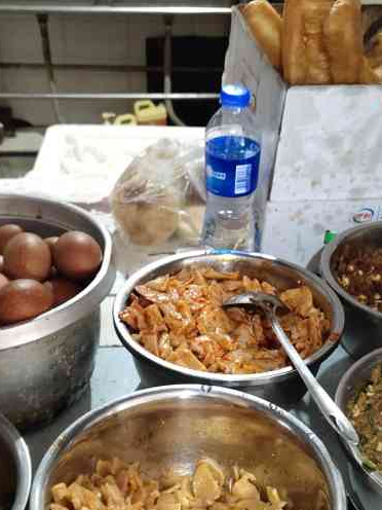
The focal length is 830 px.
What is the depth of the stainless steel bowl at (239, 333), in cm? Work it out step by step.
Edge pixels: (113, 303), (341, 336)
True size ≈ 22.9 cm
Size in pixels = √((341 - 113)² + (336 - 303)²) = 230 px
Depth = focal length · true size / size in pixels = 830 · 22.9 / 230 = 82.6 cm
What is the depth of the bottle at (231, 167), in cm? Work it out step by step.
Edge pixels: (234, 84), (230, 250)
True size ≈ 19.6 cm
Size in pixels = √((234 - 230)² + (250 - 84)²) = 166 px
Depth = focal length · true size / size in pixels = 830 · 19.6 / 166 = 98.0 cm
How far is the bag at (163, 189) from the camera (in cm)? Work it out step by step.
Edge pixels: (159, 140), (159, 252)
True size ≈ 14.4 cm
Size in pixels = 252 - 140 = 112 px
Depth = focal length · true size / size in pixels = 830 · 14.4 / 112 = 106.7 cm
